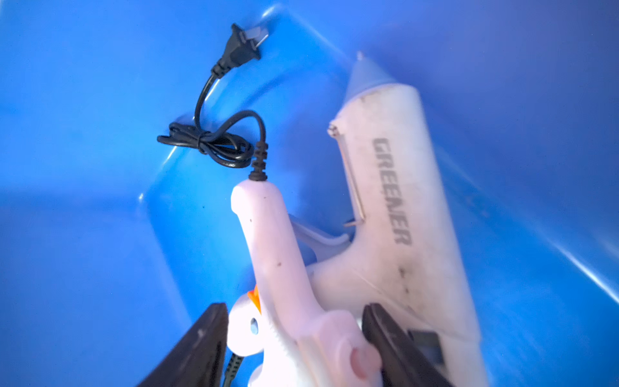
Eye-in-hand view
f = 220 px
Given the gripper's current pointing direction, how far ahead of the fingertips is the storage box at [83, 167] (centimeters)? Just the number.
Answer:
12
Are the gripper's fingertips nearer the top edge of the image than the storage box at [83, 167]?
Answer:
no
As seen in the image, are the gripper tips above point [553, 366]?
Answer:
yes
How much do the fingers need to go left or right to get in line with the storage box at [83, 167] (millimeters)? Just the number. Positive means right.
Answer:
-198
